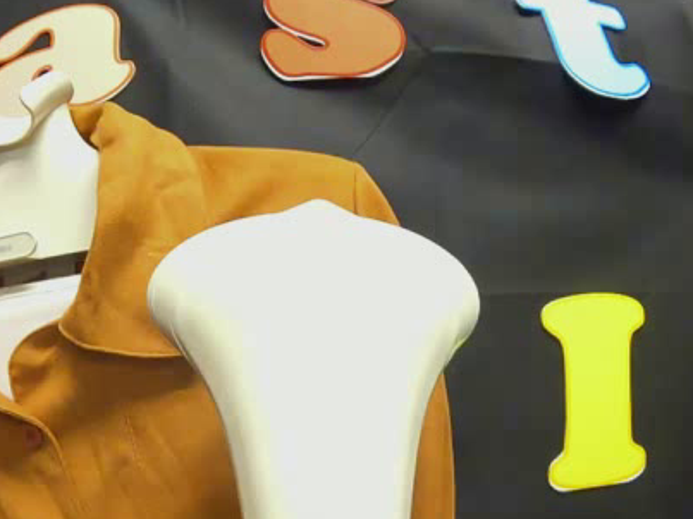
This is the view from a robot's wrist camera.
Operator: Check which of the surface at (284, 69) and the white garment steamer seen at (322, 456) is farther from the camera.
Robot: In terms of distance to the camera, between the surface at (284, 69) and the white garment steamer seen at (322, 456) the larger belongs to the surface at (284, 69).
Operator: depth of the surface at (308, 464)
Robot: The z-distance from the camera to the surface at (308, 464) is 10.5 cm.
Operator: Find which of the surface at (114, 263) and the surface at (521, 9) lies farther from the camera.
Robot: Between the surface at (114, 263) and the surface at (521, 9), the more distant from the lens is the surface at (521, 9).
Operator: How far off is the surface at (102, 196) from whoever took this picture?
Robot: The distance from the camera to the surface at (102, 196) comes out to 25.1 cm.
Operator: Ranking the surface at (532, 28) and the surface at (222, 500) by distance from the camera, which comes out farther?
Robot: Ranking the surface at (532, 28) and the surface at (222, 500) by depth, the farther comes out as the surface at (532, 28).
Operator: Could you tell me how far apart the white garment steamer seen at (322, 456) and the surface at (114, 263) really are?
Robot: The Euclidean distance from the white garment steamer seen at (322, 456) to the surface at (114, 263) measures 17.7 cm.
